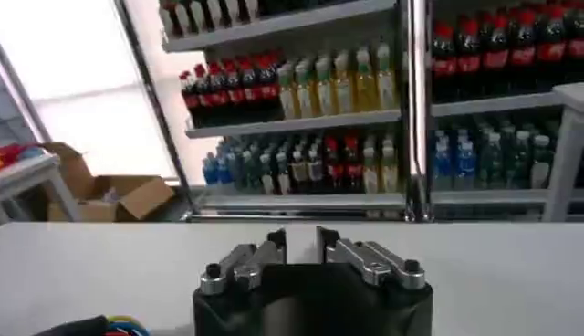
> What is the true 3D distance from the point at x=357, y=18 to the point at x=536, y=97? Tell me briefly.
Approximately 0.722 m.
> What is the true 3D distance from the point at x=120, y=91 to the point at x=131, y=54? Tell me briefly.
Approximately 0.308 m.
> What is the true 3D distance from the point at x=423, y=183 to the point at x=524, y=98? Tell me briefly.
Approximately 0.384 m.
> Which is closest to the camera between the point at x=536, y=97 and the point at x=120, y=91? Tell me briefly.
Going with the point at x=536, y=97.
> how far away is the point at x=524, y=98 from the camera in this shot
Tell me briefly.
The point at x=524, y=98 sits about 0.900 m away.
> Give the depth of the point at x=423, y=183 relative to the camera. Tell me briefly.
1.045 m or so.
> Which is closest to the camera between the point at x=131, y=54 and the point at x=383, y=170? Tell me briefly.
The point at x=383, y=170 sits closer.
